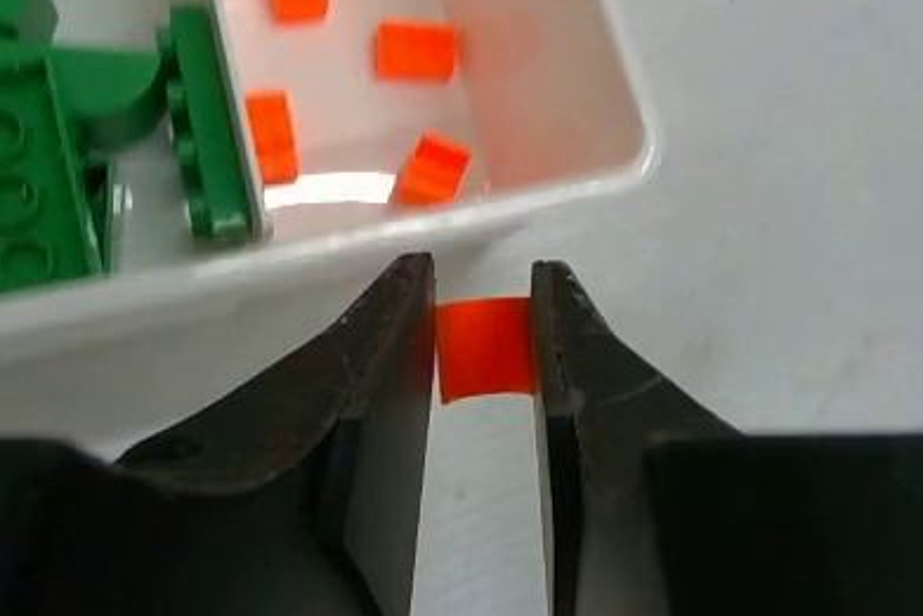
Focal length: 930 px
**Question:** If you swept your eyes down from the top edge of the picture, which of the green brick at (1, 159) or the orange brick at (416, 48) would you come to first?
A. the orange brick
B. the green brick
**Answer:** A. the orange brick

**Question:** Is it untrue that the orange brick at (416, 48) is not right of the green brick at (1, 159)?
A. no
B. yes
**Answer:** B. yes

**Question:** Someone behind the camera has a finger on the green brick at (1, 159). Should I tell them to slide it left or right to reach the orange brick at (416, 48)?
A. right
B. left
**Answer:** A. right

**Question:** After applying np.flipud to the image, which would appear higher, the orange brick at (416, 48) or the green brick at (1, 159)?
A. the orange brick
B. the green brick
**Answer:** B. the green brick

